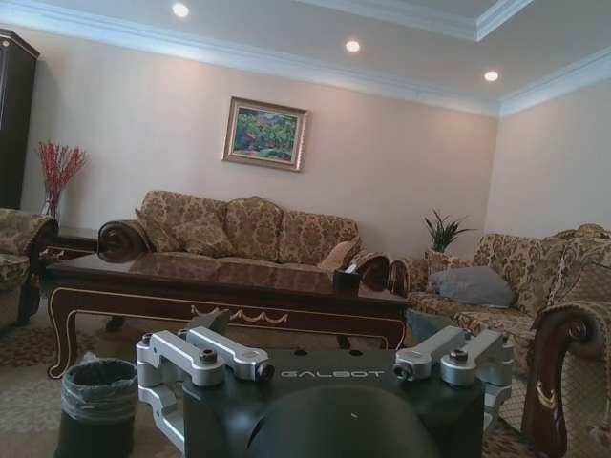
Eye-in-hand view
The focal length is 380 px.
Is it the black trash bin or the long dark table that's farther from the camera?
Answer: The long dark table.
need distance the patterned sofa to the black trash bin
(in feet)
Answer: Approximately 8 feet.
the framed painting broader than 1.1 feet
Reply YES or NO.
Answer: YES.
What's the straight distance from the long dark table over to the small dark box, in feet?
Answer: Approximately 2 feet.
